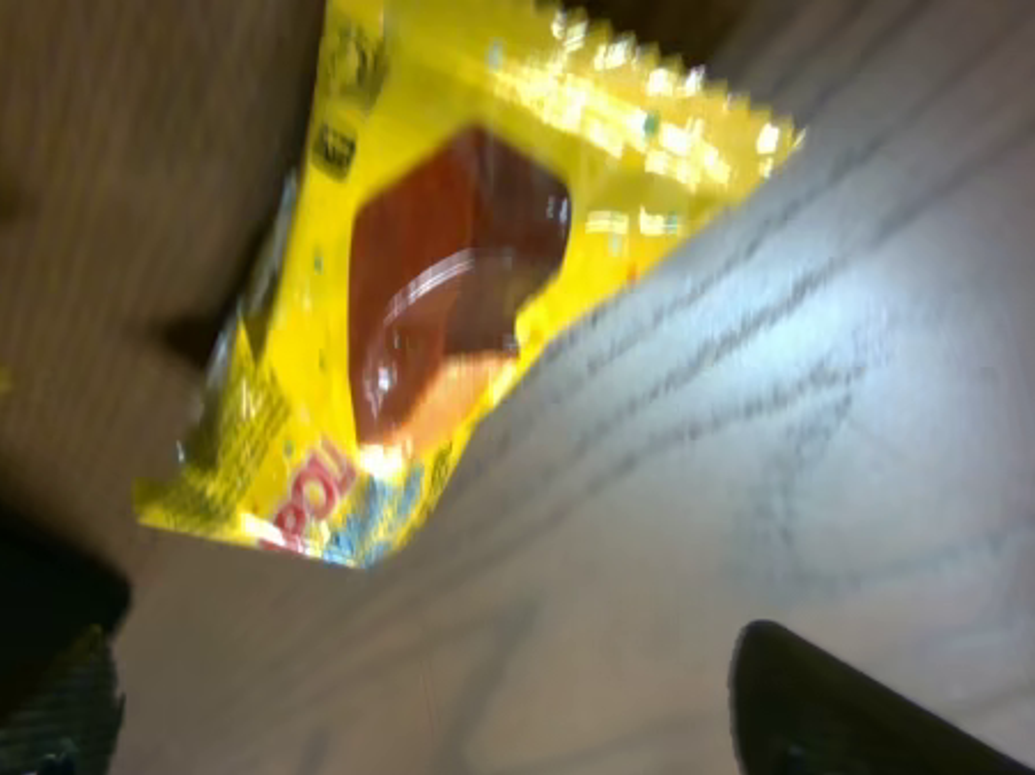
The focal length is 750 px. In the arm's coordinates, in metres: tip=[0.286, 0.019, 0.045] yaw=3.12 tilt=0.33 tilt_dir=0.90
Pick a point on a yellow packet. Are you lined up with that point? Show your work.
Yellow packet: at (528, 152)
Going straight down, the gripper lands at: (463, 462)
Error right in the picture ~ 0.006 m
Error up in the picture ~ 0.055 m
Picture right, in the arm's axes = (cos(yaw), sin(yaw)) = (cos(3.12), sin(3.12)) = (-1.000, 0.022)
Picture up, in the arm's axes = (-sin(yaw), cos(yaw)) = (-0.022, -1.000)
Move = error right * picture right + error up * picture up = 0.006 * (-1.000, 0.022) + 0.055 * (-0.022, -1.000) = (-0.007, -0.055) m
New position = tip + move = (0.286, 0.019) + (-0.007, -0.055) = (0.279, -0.036) m
Distance to move = sqrt((-0.007)**2 + (-0.055)**2) = 0.055 m
Lined up (within 0.02 m)? 0.055 >= 0.02, so no
